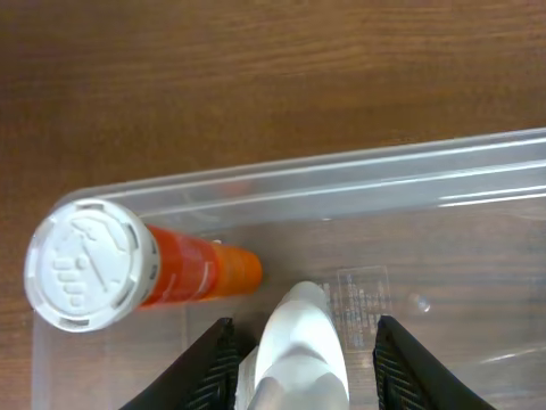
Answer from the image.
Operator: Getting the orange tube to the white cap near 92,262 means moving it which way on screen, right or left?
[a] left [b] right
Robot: [a] left
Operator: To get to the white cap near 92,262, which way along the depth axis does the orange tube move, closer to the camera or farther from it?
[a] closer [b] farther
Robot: [a] closer
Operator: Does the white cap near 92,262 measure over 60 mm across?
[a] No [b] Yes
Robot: [a] No
